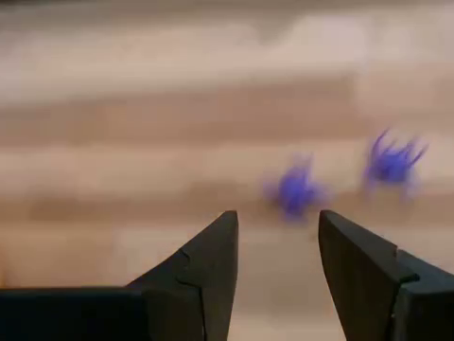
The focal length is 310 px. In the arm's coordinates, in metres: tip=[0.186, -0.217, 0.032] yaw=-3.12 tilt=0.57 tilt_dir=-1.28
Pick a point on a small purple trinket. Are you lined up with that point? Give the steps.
Small purple trinket: at (390, 170)
Where the gripper would land: (289, 223)
Error right in the image ≈ 0.051 m
Error up in the image ≈ 0.026 m
Image right, in the arm's axes = (cos(yaw), sin(yaw)) = (cos(-3.12), sin(-3.12)) = (-1.000, -0.022)
Image up, in the arm's axes = (-sin(yaw), cos(yaw)) = (0.022, -1.000)
Move = error right * image right + error up * image up = 0.051 * (-1.000, -0.022) + 0.026 * (0.022, -1.000) = (-0.050, -0.027) m
New position = tip + move = (0.186, -0.217) + (-0.050, -0.027) = (0.136, -0.244) m
Length of the move = sqrt((-0.050)^2 + (-0.027)^2) = 0.057 m
Lined up (within 0.02 m)? 0.057 >= 0.02, so no
